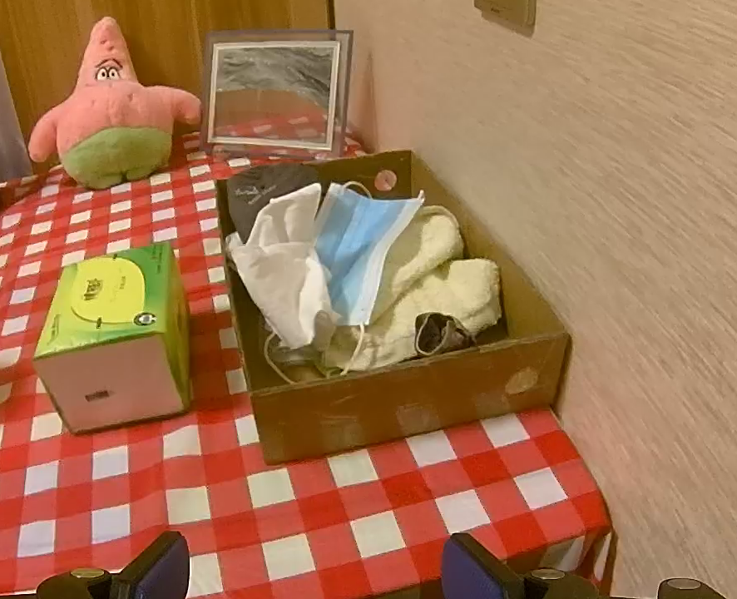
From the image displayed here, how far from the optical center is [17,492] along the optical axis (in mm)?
380

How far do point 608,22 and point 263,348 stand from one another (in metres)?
0.333

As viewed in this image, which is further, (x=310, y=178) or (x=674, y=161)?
(x=310, y=178)

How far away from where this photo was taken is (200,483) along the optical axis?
386mm

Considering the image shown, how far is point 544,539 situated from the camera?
0.344 m

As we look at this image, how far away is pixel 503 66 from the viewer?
431 millimetres

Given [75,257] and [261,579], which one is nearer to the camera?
[261,579]

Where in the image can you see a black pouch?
(275, 185)

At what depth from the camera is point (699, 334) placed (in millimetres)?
274

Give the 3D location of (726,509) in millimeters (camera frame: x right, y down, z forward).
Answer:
(179, 95, 257)

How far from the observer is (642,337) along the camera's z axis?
323 mm

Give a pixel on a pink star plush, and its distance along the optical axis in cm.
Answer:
(110, 111), 74.6 cm

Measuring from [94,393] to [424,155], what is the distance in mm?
407

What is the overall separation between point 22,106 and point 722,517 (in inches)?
39.27

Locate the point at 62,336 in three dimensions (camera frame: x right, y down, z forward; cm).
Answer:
(-20.8, 2.0, 39.0)

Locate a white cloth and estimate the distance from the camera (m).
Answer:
(284, 277), 0.453 m

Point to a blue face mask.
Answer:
(358,235)

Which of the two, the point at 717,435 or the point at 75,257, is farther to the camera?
the point at 75,257

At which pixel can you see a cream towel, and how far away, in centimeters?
(449,277), 51.8 centimeters

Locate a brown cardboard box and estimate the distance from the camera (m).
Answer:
[399,409], 0.400 m

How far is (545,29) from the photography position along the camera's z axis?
36.1 centimetres

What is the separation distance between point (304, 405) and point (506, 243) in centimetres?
21.5

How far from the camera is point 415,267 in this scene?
0.508 metres
